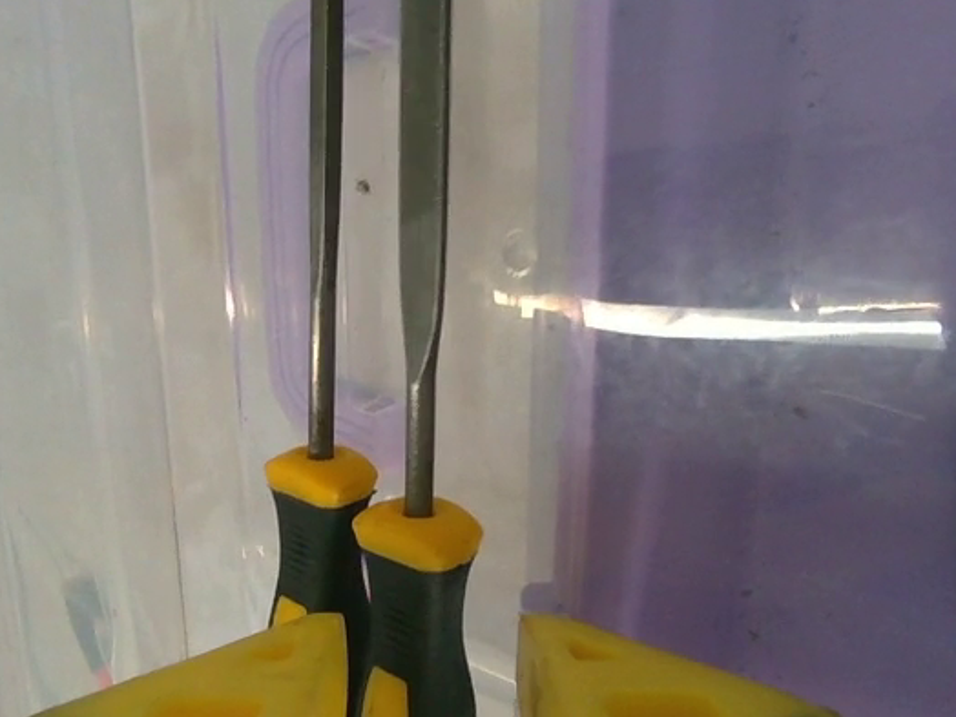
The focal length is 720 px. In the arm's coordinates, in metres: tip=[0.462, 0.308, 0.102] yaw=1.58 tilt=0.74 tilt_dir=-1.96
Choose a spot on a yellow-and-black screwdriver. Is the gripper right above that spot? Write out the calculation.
Yellow-and-black screwdriver: at (416, 539)
Where the gripper would land: (432, 649)
Gap right in the image ≈ -0.003 m
Gap up in the image ≈ 0.015 m
Image right, in the arm's axes = (cos(yaw), sin(yaw)) = (cos(1.58), sin(1.58)) = (-0.009, 1.000)
Image up, in the arm's axes = (-sin(yaw), cos(yaw)) = (-1.000, -0.009)
Move = gap right · image right + gap up · image up = -0.003 · (-0.009, 1.000) + 0.015 · (-1.000, -0.009) = (-0.015, -0.003) m
New position = tip + move = (0.462, 0.308) + (-0.015, -0.003) = (0.447, 0.305) m
Distance to move = √((-0.015)² + (-0.003)²) = 0.015 m
Lined up (within 0.02 m)? 0.015 < 0.02, so yes
